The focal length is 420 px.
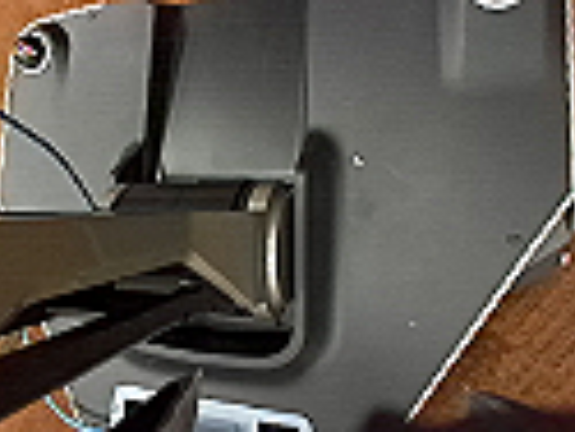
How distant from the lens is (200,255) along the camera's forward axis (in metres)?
0.25

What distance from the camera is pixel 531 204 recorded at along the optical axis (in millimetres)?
352

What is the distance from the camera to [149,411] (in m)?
0.11

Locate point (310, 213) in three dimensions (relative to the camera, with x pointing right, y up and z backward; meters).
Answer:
(0.021, 0.002, -0.391)

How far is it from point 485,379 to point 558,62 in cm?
42.9

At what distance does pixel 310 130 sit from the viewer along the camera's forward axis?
400 mm

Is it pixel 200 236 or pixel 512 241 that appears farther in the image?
pixel 512 241

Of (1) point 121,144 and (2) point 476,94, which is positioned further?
(1) point 121,144

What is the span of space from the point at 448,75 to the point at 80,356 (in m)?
0.36

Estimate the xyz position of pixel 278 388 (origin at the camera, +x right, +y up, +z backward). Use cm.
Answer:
(-0.9, -16.1, -38.8)

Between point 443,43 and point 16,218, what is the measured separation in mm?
372

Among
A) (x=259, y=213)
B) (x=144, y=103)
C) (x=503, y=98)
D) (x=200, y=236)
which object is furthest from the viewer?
(x=144, y=103)

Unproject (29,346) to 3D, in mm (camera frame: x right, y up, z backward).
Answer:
(-100, -51, -156)

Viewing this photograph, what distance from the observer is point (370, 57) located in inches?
15.61

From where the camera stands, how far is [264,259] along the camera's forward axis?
324mm

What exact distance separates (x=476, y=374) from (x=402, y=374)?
298mm

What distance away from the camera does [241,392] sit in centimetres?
39.9

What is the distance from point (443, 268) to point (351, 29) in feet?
0.78

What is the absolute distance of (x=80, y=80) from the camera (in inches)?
20.26

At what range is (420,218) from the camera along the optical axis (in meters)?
0.37

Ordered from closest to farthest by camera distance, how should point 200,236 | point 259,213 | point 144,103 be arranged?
point 200,236 < point 259,213 < point 144,103

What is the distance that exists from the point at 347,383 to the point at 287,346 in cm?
6.6

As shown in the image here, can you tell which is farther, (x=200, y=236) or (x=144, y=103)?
(x=144, y=103)
